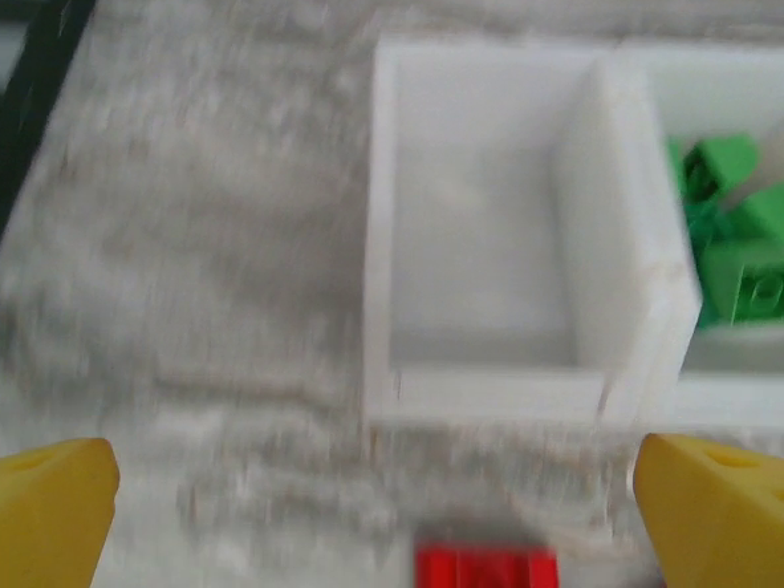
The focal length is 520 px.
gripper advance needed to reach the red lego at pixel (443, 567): 7.5 centimetres
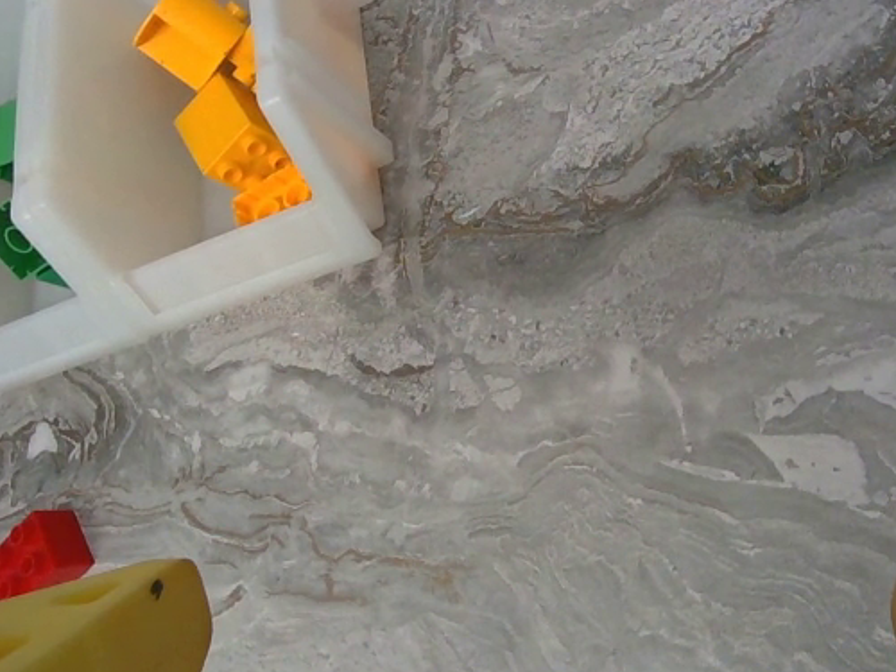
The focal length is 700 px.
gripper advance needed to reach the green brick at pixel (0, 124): 30.9 centimetres
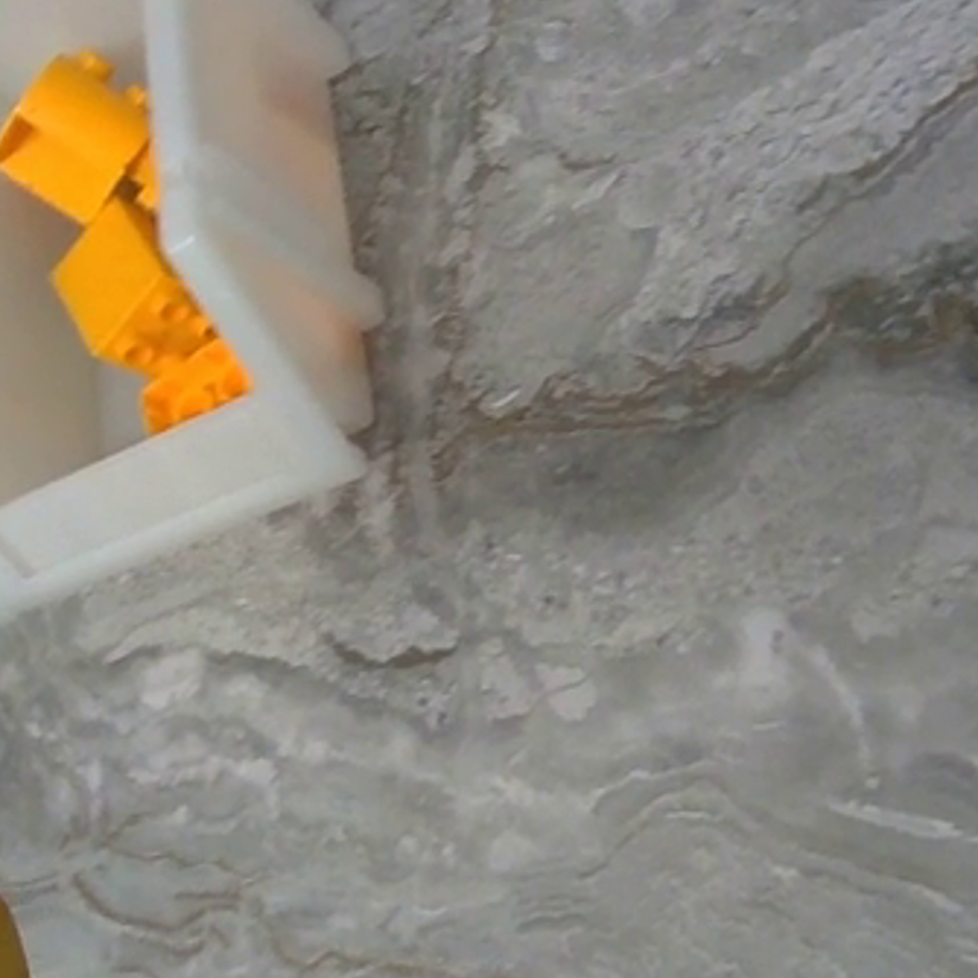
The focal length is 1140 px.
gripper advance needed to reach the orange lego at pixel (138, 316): 23.7 centimetres
